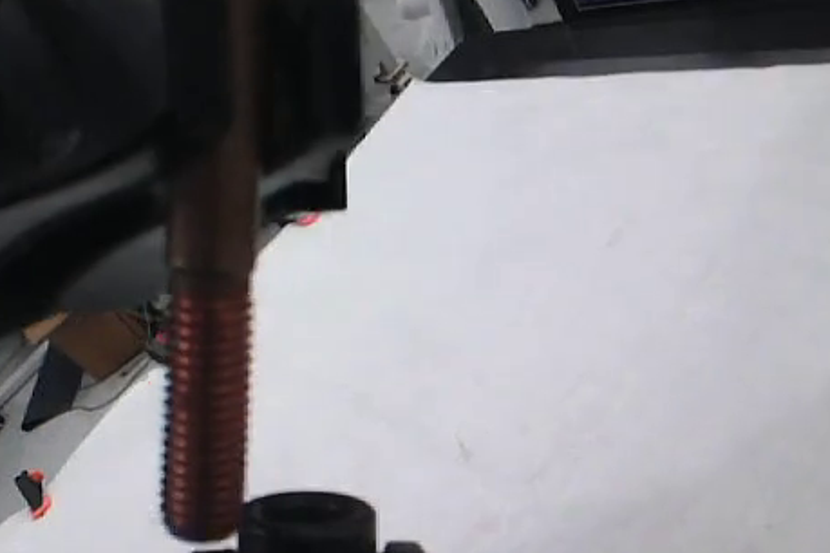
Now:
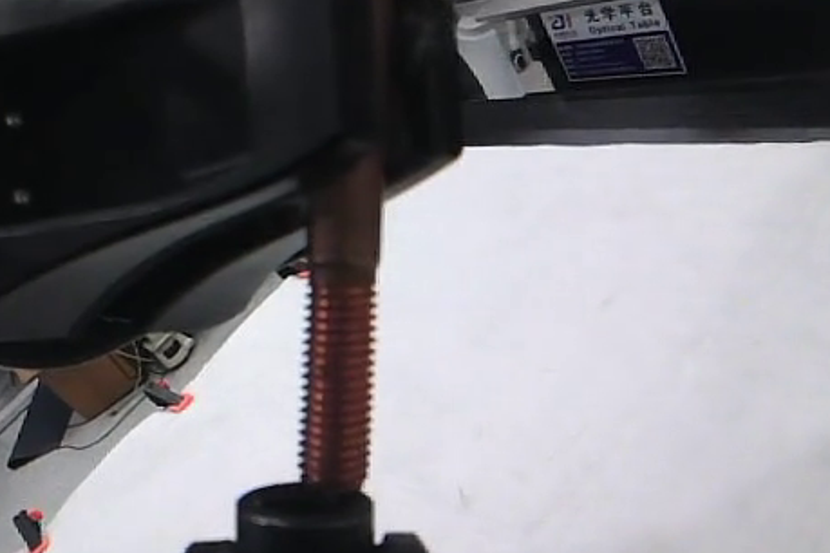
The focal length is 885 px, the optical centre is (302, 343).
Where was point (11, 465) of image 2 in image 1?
[25, 427]
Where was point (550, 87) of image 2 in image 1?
[558, 17]
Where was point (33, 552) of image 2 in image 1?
[35, 512]
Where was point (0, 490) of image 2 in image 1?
[14, 452]
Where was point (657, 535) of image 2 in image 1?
[661, 483]
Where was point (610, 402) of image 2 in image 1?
[613, 346]
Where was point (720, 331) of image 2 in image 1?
[729, 269]
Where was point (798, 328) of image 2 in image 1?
[811, 263]
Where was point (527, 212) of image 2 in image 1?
[529, 152]
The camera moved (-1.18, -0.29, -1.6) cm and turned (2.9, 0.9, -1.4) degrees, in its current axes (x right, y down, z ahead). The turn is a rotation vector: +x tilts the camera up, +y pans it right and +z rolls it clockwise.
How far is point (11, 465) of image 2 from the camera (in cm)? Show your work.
Match in image 1: (25, 427)
Lens distortion: small
Without the rotation = (25, 427) rotated by (-2.9, -0.9, 1.4) degrees = (5, 466)
Disparity in x = 5 - 11 = -6 px, too small to triangulate
Depth ~ 255.4 cm
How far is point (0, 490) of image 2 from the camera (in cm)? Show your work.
Match in image 1: (14, 452)
Lens distortion: small
Without the rotation = (14, 452) rotated by (-2.9, -0.9, 1.4) degrees = (-7, 491)
Disparity in x = -7 - 0 = -7 px, too small to triangulate
Depth ~ 246.4 cm
